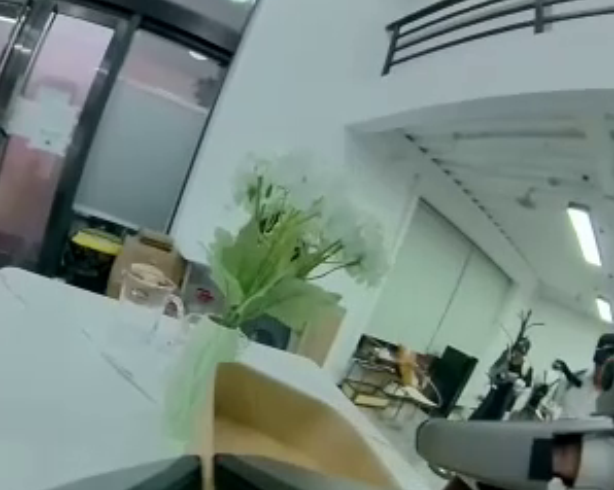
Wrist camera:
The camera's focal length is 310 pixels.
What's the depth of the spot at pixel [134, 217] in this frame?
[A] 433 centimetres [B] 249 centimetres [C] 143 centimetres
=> B
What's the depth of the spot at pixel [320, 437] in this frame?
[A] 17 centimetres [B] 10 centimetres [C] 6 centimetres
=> A
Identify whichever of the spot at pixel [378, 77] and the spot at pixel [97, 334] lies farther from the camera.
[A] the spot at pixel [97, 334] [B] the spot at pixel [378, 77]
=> B
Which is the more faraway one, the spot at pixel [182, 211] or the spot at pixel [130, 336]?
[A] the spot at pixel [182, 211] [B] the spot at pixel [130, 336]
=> A
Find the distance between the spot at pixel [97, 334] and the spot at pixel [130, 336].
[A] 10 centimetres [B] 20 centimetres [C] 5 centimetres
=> C
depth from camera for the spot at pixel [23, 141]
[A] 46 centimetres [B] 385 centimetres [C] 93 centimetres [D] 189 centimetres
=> D
